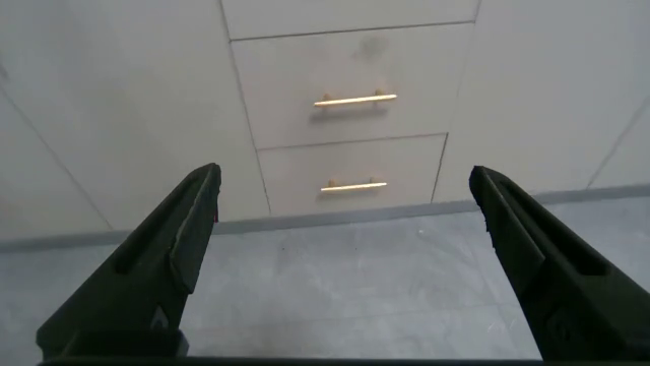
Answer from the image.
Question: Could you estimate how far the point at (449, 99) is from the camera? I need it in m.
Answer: 0.666

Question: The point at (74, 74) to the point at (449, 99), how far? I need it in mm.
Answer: 679

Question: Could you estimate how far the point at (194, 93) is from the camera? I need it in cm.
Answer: 61.0

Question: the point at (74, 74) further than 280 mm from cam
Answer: yes

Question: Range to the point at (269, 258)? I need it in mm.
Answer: 832

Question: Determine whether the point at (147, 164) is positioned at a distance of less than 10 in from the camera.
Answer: no

